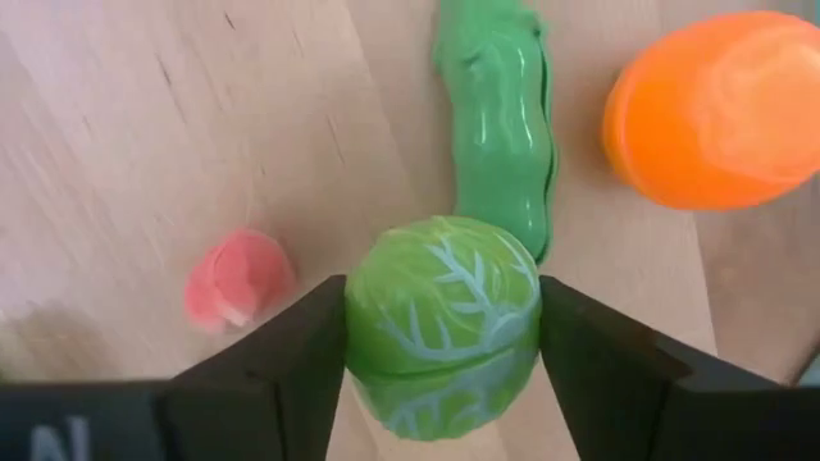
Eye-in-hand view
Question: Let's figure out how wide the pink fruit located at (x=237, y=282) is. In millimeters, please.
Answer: 24 mm.

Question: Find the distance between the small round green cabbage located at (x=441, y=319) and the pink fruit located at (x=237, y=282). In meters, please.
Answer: 0.064 m.

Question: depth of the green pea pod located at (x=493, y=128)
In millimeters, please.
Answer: 113 mm.

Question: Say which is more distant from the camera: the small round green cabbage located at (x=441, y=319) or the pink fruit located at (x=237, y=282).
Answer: The pink fruit.

